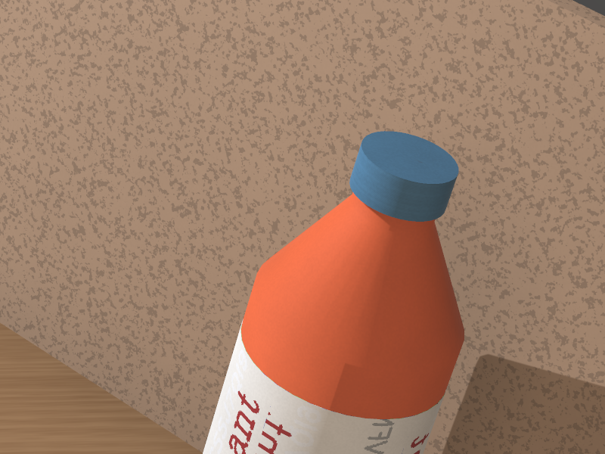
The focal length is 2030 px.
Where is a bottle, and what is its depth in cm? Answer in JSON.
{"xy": [351, 320], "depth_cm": 59.8}
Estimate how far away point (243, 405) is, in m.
0.623
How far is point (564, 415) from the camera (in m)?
0.661
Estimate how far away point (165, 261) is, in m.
0.734
